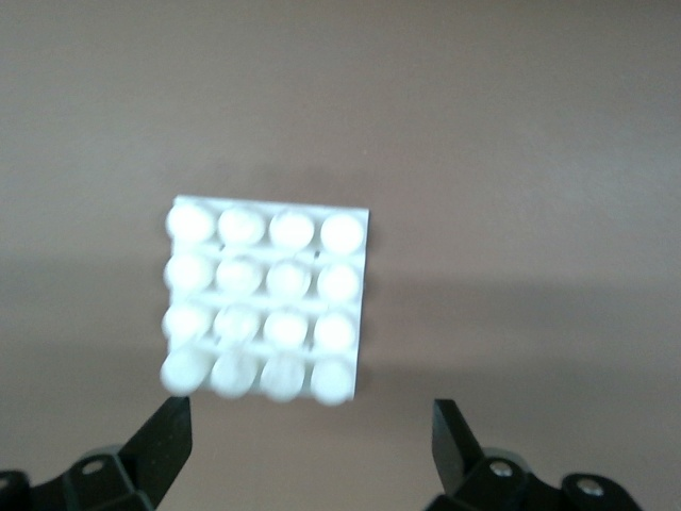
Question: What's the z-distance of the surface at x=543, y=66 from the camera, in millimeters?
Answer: Somewhere near 266 millimeters.

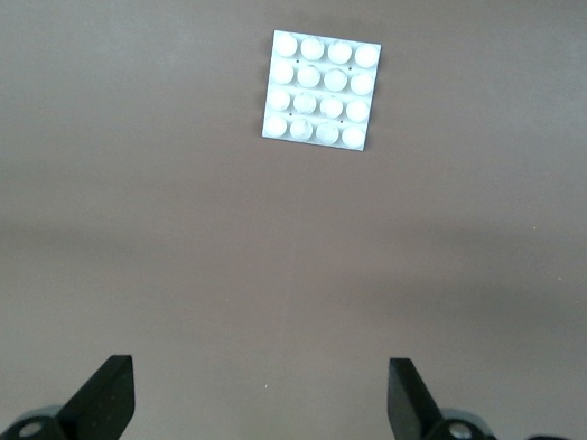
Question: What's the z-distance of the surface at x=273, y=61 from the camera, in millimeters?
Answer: Somewhere near 519 millimeters.

